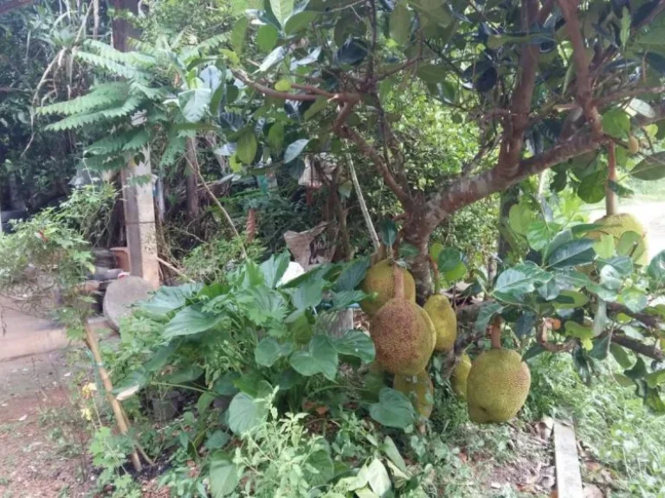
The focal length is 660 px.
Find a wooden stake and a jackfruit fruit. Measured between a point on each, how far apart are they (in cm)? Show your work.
Wooden stake: at (109, 390), depth ≈ 334.7 cm
Jackfruit fruit: at (497, 386), depth ≈ 307.8 cm
Offset across the image ≈ 188.7 cm
Depth offset = 334.7 - 307.8 = 26.9 cm
Total distance = sqrt(offset across the image^2 + depth offset^2) = sqrt(188.7^2 + 26.9^2) = 190.6 cm
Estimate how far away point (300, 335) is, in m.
3.335
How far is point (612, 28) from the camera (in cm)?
270.0
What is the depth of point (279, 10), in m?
2.523
